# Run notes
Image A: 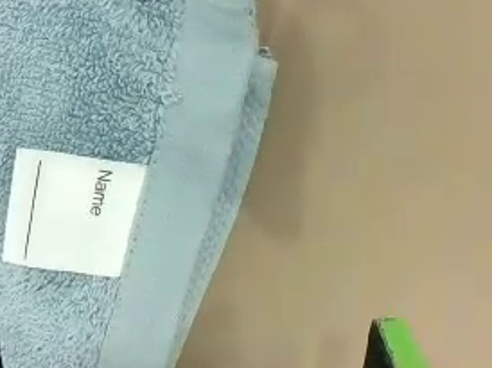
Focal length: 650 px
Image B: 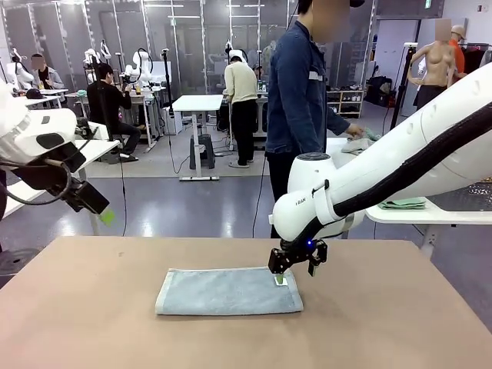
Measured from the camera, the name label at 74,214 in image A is 167 mm away.
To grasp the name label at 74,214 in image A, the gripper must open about 33 mm.
